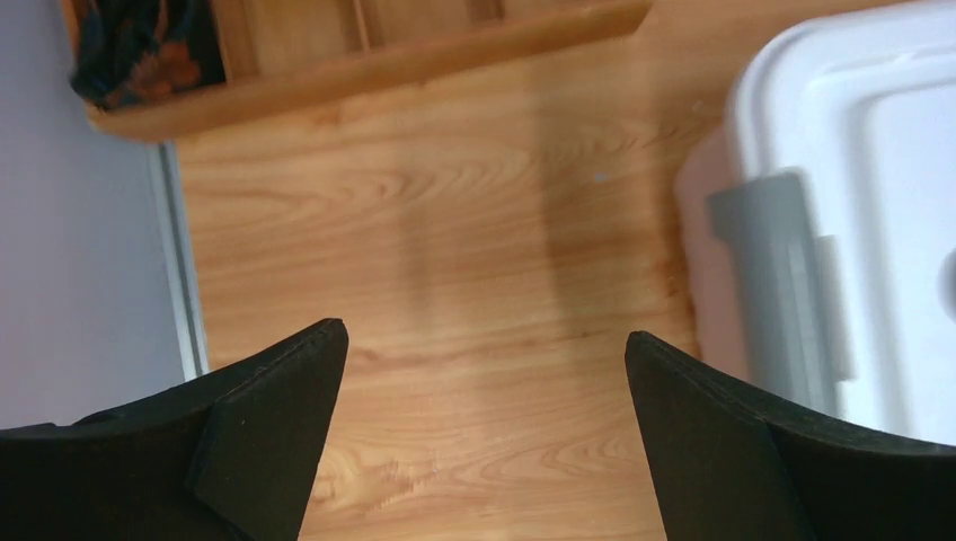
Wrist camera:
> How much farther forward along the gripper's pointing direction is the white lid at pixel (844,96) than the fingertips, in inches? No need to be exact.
4
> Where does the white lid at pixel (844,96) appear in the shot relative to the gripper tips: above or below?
above
